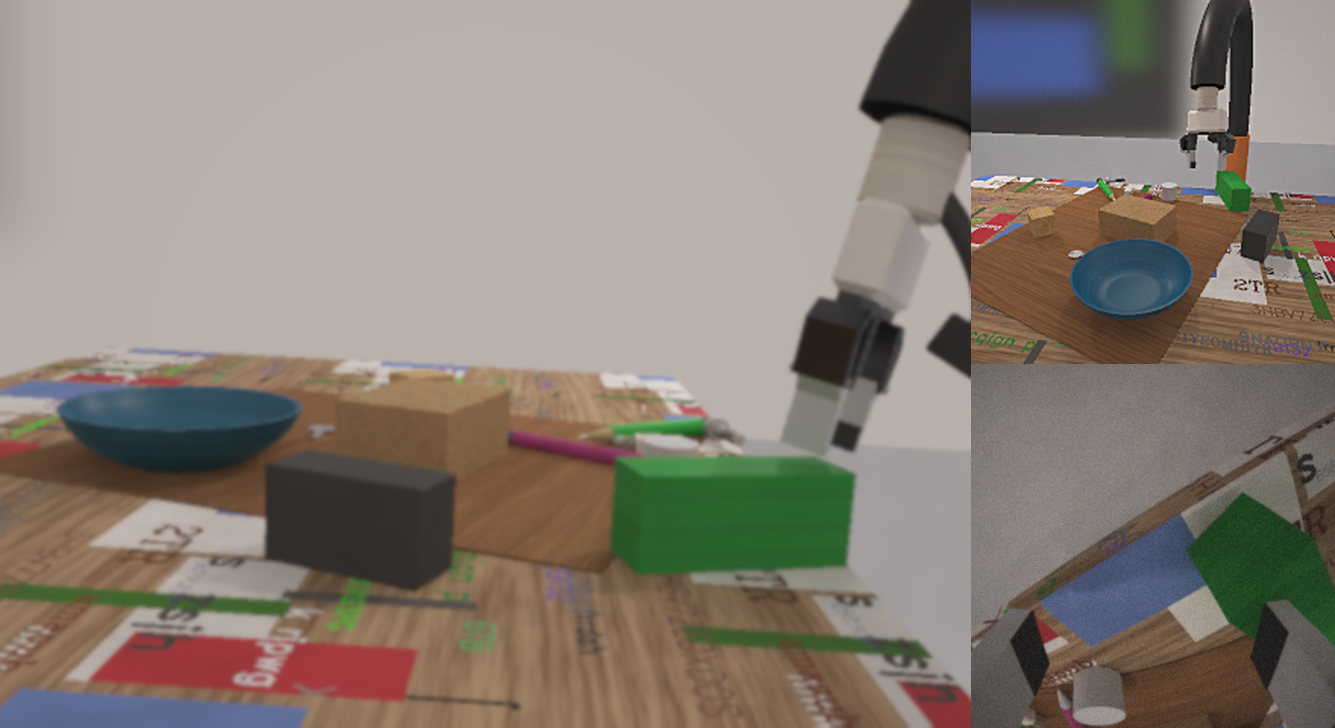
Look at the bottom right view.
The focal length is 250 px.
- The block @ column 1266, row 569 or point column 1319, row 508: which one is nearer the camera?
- the block @ column 1266, row 569
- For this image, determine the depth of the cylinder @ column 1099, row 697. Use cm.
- 12.6 cm
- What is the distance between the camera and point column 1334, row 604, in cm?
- 8.7 cm
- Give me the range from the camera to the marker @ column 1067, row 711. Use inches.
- 6.1 in
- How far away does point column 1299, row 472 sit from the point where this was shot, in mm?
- 109 mm
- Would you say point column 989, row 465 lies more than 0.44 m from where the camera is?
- yes
